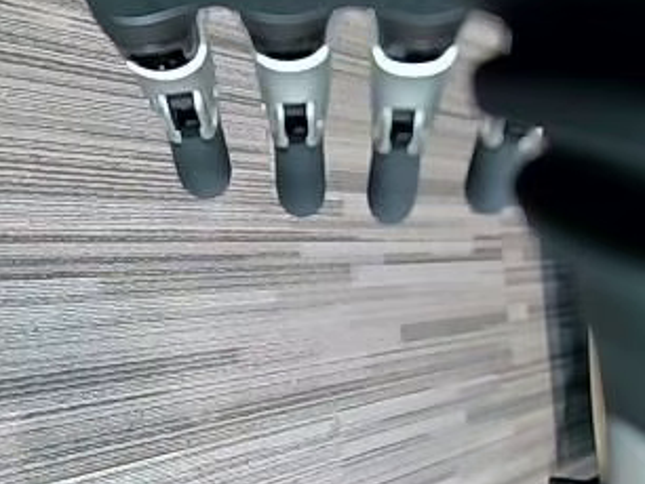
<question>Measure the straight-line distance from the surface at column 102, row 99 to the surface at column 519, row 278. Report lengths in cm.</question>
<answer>About 80.0 centimetres.</answer>
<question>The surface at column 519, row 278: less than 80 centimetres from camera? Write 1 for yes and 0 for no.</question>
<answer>0</answer>
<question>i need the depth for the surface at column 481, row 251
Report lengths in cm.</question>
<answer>Roughly 114.6 centimetres.</answer>
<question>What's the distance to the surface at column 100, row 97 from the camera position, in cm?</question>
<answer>The surface at column 100, row 97 sits about 73.0 centimetres away.</answer>
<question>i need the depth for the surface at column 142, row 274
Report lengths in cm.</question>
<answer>74.3 centimetres, roughly.</answer>
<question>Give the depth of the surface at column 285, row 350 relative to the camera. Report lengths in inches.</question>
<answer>Depth: 33.6 inches.</answer>
